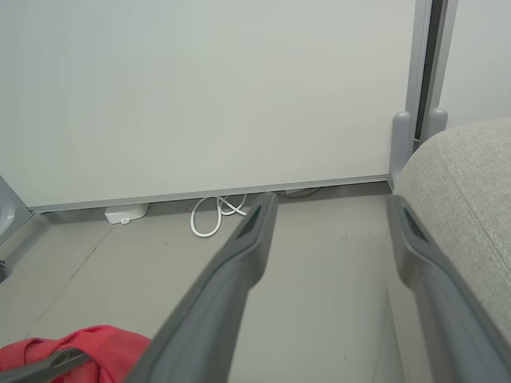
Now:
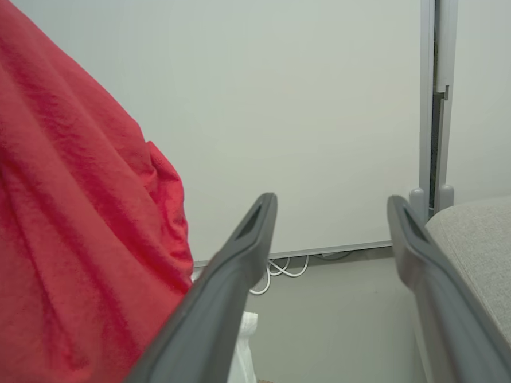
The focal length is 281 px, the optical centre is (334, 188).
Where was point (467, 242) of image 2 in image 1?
[482, 177]
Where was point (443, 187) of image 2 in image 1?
[435, 111]
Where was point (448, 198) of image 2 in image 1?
[440, 123]
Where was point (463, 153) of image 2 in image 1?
[465, 67]
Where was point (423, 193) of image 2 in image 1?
[409, 117]
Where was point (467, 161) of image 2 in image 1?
[469, 78]
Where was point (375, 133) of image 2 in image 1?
[352, 29]
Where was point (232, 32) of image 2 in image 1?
out of view
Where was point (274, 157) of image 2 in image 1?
[212, 61]
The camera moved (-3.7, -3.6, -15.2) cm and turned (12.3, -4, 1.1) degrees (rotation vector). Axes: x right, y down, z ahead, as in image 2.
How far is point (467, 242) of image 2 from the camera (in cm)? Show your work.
Match in image 1: (482, 177)
Lens distortion: small
Corrected for the turn = (482, 177) rotated by (-12.3, 4, -1.1) degrees = (511, 235)
Parallax in x = 511 − 467 = 44 px
Pixels from centre = 511 − 334 = 177 px
Depth = (focal length × move right − pixels from centre × move ahead) / parallax = (281 × (-3.7) − 177 × (-15.2)) / 44 = (-1039.7 − (-2690.4)) / 44 = 1650.7 / 44 = 37.5 cm
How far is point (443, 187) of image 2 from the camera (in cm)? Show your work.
Match in image 1: (435, 111)
Lens distortion: small
Corrected for the turn = (435, 111) rotated by (-12.3, 4, -1.1) degrees = (453, 170)
Parallax in y = 170 − 187 = -17 px
Pixels from centre = 170 − 188 = -18 px
Depth = (focal length × move down − pixels from centre × move ahead) / parallax = (281 × (-3.6) − (-18) × (-15.2)) / (-17) = (-1011.6 − 273.6) / (-17) = -1285.2 / (-17) = 75.6 cm
